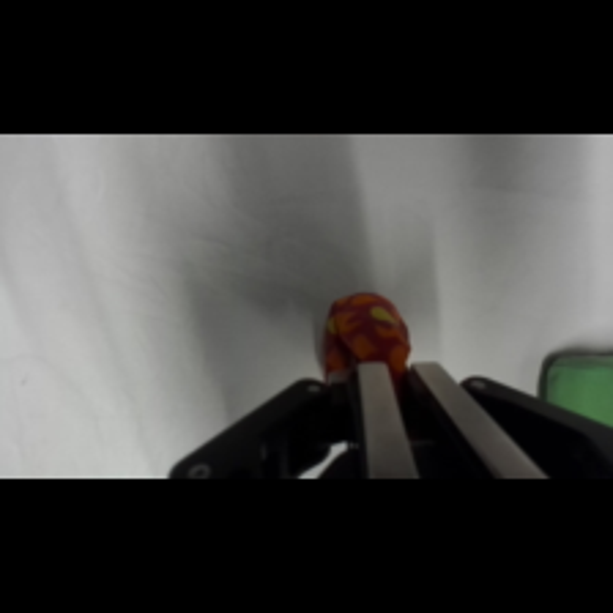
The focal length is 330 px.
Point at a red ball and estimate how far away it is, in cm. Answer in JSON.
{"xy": [365, 332], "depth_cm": 14.2}
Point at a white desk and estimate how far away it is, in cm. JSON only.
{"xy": [165, 275], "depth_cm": 17.9}
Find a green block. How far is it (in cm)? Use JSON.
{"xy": [581, 384], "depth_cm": 19.2}
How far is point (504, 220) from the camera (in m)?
0.186
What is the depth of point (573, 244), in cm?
19.1
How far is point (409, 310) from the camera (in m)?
0.193
